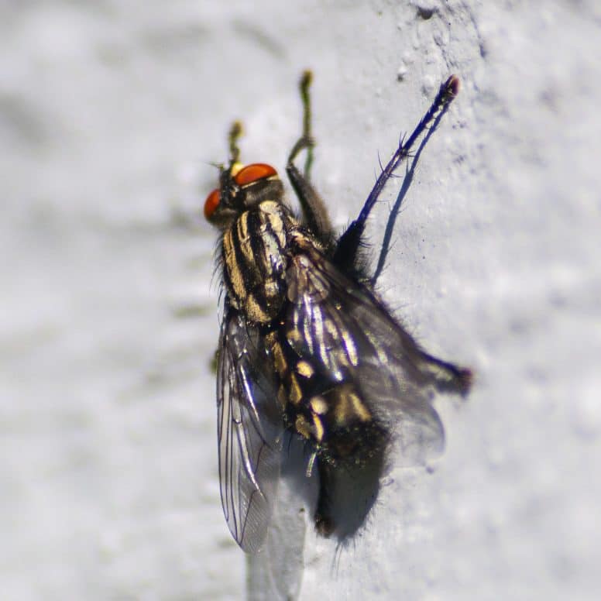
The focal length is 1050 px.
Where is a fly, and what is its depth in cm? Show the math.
Position in the image: (310, 348)
Edges: (307, 71), (327, 535)
Apparent span = sqrt((327 - 307)^2 + (535 - 71)^2) = 464 px
Real span ≈ 1.6 cm
Distance from the camera = focal length * real span / apparent span = 1050 * 1.6 / 464 = 3.6 cm
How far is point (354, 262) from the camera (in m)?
0.035
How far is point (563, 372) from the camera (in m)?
0.027
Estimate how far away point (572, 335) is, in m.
0.027
